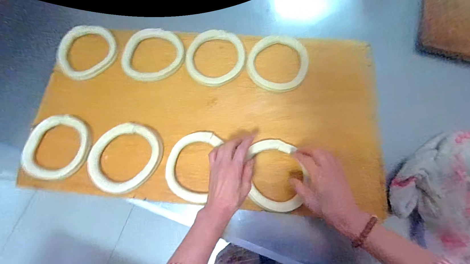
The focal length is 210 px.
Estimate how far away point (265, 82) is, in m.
0.489
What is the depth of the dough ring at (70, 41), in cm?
54.0
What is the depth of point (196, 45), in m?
0.501
